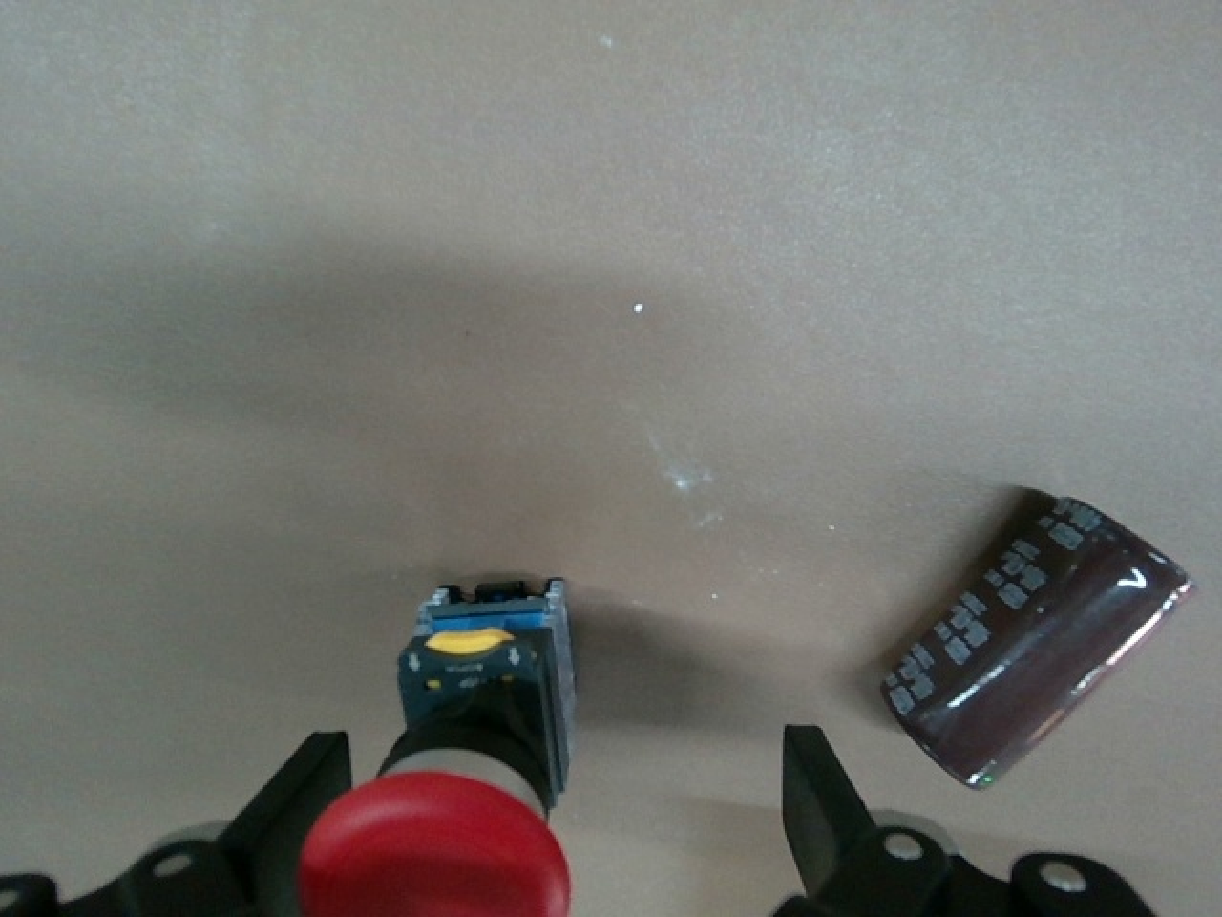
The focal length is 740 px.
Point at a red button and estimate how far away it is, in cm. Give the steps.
Pixel: (442, 872)
Opposite edges: (304, 843), (558, 843)
Size in the image = 558 - 304 = 254 px
True size ~ 3.5 cm
Depth = focal length * true size / size in the image = 740 * 3.5 / 254 = 10.2 cm
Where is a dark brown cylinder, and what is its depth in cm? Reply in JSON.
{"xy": [1041, 642], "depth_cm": 15.1}
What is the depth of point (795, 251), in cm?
15.2
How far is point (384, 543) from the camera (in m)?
0.168
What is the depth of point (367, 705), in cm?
18.0
